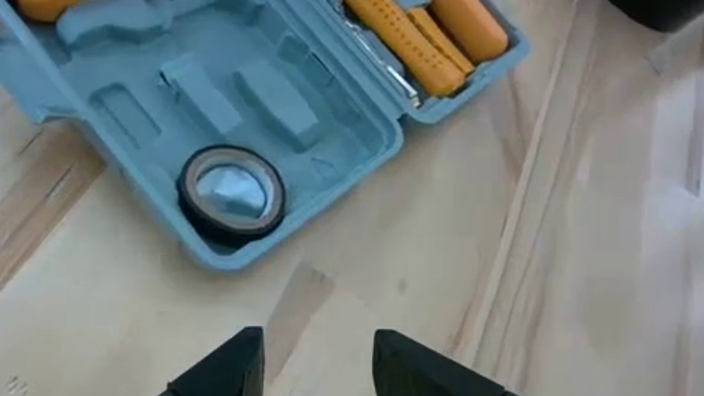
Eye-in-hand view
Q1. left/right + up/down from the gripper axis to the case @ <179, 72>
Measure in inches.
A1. 2.2 inches left, 2.5 inches up

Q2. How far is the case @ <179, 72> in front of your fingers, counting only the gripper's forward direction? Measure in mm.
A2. approximately 127 millimeters

